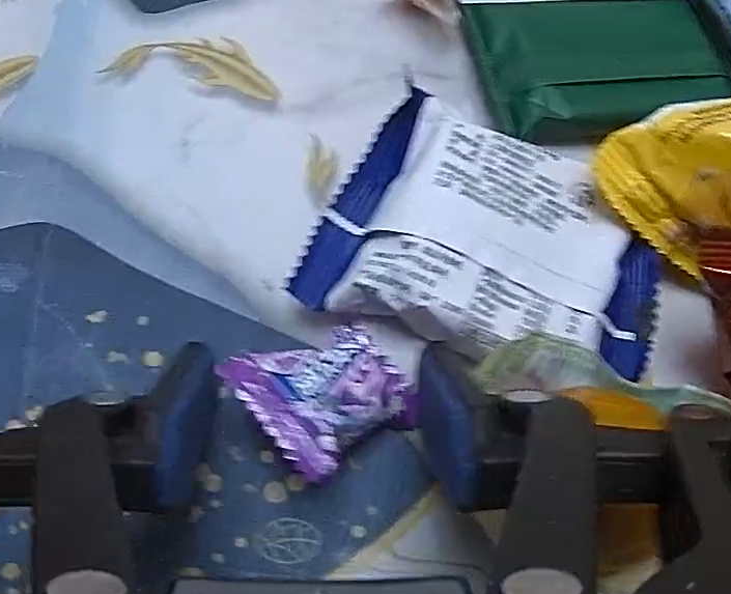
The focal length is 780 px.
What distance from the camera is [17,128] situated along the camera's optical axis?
0.193m

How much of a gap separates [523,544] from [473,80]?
0.166 m

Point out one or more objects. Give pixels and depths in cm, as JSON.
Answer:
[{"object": "small purple candy", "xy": [317, 402], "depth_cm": 16.4}, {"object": "yellow packet", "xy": [713, 166], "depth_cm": 16.6}, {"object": "green packet", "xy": [592, 65], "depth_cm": 20.6}]

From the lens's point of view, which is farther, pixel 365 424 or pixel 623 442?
pixel 365 424

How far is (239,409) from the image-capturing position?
17.1cm

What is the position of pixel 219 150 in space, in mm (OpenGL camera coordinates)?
(-38, 38, -196)

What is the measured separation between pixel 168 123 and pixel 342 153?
0.047 metres

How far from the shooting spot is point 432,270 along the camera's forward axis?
168 millimetres

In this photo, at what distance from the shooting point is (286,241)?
0.188m

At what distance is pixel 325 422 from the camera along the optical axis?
16.2 cm

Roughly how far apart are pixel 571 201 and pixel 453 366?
6.7 cm

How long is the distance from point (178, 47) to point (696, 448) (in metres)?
0.178

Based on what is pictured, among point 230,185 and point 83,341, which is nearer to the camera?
point 83,341

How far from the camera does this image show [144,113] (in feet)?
0.652

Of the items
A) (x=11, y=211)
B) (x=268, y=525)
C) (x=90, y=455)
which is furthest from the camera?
(x=11, y=211)

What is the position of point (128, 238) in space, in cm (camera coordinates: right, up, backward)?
(-5.8, 1.3, -18.4)

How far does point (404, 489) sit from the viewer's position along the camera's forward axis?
16.7cm

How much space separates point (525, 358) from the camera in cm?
15.6
